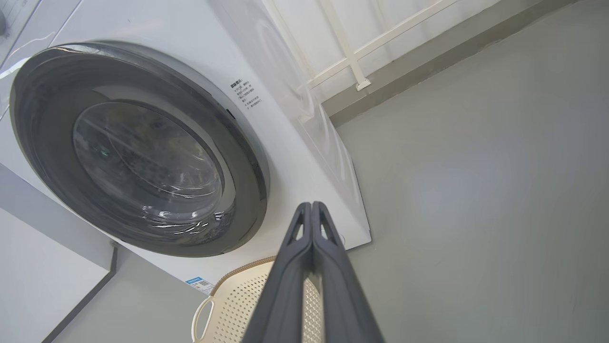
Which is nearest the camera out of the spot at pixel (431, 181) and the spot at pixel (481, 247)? The spot at pixel (481, 247).
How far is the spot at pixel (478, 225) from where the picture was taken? About 46.2 cm.
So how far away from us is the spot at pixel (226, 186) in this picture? About 41.9 cm.
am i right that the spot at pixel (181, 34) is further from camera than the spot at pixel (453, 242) No.
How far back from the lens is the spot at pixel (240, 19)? About 35.5 cm.
